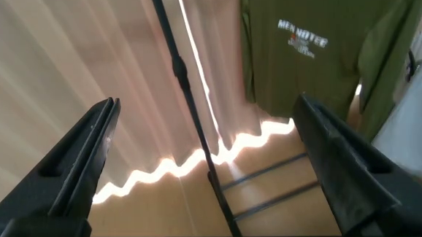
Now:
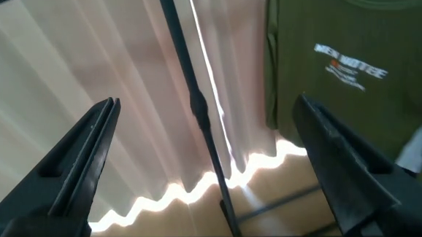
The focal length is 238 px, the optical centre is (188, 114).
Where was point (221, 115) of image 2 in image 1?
[207, 93]
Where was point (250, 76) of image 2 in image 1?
[232, 56]
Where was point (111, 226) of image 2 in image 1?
[109, 197]
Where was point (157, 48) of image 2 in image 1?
[148, 28]
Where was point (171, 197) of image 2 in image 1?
[163, 170]
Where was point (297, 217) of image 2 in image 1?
[277, 187]
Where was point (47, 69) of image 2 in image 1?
[53, 46]
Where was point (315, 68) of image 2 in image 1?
[280, 43]
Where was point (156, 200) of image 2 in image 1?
[150, 172]
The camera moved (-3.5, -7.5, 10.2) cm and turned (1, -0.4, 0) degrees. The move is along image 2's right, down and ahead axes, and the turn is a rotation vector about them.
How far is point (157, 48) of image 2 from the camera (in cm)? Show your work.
Same point in image 1: (148, 28)
Lens distortion: small
Without the rotation = (148, 28) rotated by (-1, 0.4, 0) degrees = (150, 33)
Disparity in y = 33 − 48 = -15 px
Pixels from centre = 33 − 114 = -81 px
Depth = (focal length × move down − pixels from centre × move ahead) / disparity = (238 × (-7.5) − (-81) × 10.2) / (-15) = (-1785 − (-826.2)) / (-15) = -958.8 / (-15) = 63.9 cm
